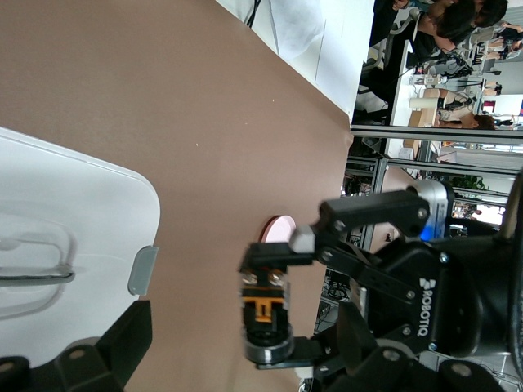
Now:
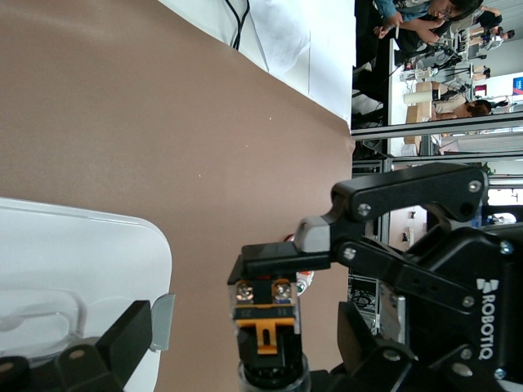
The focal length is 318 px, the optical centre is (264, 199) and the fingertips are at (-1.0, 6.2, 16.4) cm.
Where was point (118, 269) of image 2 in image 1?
[110, 215]
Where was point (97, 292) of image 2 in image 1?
[88, 231]
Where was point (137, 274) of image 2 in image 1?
[126, 223]
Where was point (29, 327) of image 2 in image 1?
[24, 251]
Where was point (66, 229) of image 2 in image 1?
[67, 169]
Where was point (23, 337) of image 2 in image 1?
[18, 259]
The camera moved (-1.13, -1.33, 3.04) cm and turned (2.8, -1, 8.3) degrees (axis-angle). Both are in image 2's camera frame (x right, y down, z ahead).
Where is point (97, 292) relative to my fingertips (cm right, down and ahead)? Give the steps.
Match in image 1: (88, 231)
Lens distortion: small
Corrected for the turn = (88, 231) rotated by (-2.8, 1, -8.3) degrees = (101, 271)
Shift in y = 271 − 292 = -21 px
Pixels from centre = 271 − 199 = 72 px
Depth = (focal length × move down − pixels from centre × move ahead) / shift = (318 × (-1.33) − 72 × 3.04) / (-21) = (-422.94 − 218.88) / (-21) = -641.82 / (-21) = 30.6 cm
Right of the camera ≈ -16.2 cm
Down from the camera ≈ 9.1 cm
Offset = (right, down, depth) − fingertips = (-16.2, 9.1, 30.6) − (-1.0, 6.2, 16.4) = (-15.2, 2.9, 14.2) cm
Between the fingers? no
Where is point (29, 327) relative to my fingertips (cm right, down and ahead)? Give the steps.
Match in image 1: (24, 251)
Lens distortion: small
Corrected for the turn = (24, 251) rotated by (-2.8, 1, -8.3) degrees = (41, 300)
Shift in y = 300 − 327 = -27 px
Pixels from centre = 300 − 199 = 101 px
Depth = (focal length × move down − pixels from centre × move ahead) / shift = (318 × (-1.33) − 101 × 3.04) / (-27) = (-422.94 − 307.04) / (-27) = -729.98 / (-27) = 27.0 cm
Right of the camera ≈ -20.2 cm
Down from the camera ≈ 11.0 cm
Offset = (right, down, depth) − fingertips = (-20.2, 11.0, 27.0) − (-1.0, 6.2, 16.4) = (-19.2, 4.8, 10.6) cm
Between the fingers? no
